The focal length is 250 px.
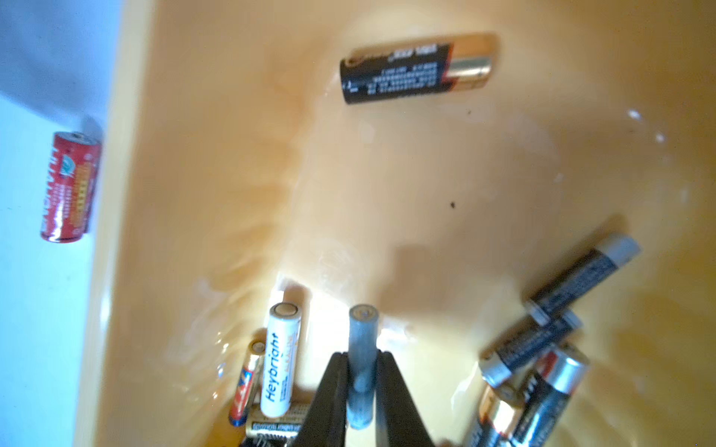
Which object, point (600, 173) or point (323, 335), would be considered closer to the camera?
point (600, 173)

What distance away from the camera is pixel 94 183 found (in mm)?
115

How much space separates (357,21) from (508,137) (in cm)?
6.7

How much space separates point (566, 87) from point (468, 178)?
42mm

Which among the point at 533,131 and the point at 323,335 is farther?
the point at 323,335

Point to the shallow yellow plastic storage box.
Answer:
(217, 174)

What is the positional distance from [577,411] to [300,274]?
0.445 ft

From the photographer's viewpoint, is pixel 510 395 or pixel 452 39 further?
pixel 510 395

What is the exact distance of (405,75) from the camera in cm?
8.0

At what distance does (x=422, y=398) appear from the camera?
118 mm

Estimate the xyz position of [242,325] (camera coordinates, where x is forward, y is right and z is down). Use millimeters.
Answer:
(113, -52, 44)

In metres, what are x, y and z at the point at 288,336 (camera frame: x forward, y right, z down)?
(0.107, -0.030, 0.046)

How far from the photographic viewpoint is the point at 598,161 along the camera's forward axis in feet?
0.294

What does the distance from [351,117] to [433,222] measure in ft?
0.164

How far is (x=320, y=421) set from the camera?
0.062 m

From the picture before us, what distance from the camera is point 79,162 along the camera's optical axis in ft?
0.350

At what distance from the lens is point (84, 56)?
0.340ft

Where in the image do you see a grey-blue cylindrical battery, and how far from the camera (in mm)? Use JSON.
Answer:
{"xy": [361, 333], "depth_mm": 83}

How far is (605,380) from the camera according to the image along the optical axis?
10.6cm
